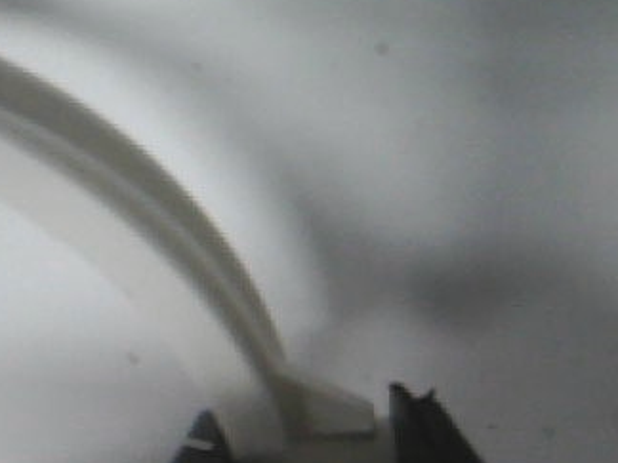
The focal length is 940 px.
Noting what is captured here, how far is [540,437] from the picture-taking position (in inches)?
5.61

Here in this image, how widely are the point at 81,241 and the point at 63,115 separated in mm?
15

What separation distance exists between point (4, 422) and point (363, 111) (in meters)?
0.08

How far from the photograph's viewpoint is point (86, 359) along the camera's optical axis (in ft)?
0.48

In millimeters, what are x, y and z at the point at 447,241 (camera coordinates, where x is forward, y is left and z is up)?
(136, -20, -1)

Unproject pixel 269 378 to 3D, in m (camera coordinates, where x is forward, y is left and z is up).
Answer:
(0.099, 0.004, -0.016)

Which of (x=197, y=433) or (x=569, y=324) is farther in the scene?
(x=569, y=324)

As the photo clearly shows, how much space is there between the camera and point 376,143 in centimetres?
13.3

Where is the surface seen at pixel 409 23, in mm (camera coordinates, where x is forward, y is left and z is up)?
(128, -14, 28)

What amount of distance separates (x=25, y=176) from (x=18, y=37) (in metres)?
0.05

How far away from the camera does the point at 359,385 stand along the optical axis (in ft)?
0.47

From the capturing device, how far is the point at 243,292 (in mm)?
106

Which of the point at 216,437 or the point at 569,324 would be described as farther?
the point at 569,324

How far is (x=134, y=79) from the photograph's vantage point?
0.13 m

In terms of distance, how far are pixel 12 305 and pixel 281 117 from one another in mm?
52

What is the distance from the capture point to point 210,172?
13.7 centimetres

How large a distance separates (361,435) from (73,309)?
0.199ft

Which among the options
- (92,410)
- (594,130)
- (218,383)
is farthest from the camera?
(92,410)

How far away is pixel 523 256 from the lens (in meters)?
0.14

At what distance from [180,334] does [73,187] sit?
1.8cm

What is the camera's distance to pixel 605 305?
0.14m

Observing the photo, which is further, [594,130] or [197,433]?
[594,130]

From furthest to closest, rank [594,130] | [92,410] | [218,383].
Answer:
1. [92,410]
2. [594,130]
3. [218,383]
